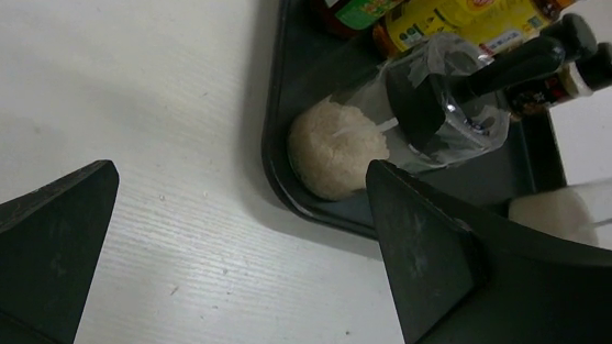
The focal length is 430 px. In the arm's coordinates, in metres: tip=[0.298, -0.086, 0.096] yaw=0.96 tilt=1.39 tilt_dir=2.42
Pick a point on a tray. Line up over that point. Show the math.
Tray: pixel (526, 166)
Spot straight below the gripper: (151, 222)
Offset right in the image ≈ 0.380 m
Offset up in the image ≈ 0.105 m
Image right, in the arm's axes = (cos(yaw), sin(yaw)) = (cos(0.96), sin(0.96)) = (0.574, 0.819)
Image up, in the arm's axes = (-sin(yaw), cos(yaw)) = (-0.819, 0.574)
Move = offset right * image right + offset up * image up = 0.380 * (0.574, 0.819) + 0.105 * (-0.819, 0.574) = (0.132, 0.371) m
Goal = tip + move = (0.298, -0.086) + (0.132, 0.371) = (0.430, 0.285) m
Distance to move = sqrt(0.132^2 + 0.371^2) = 0.394 m
Lined up before moving (within 0.02 m)? 0.394 >= 0.02, so no
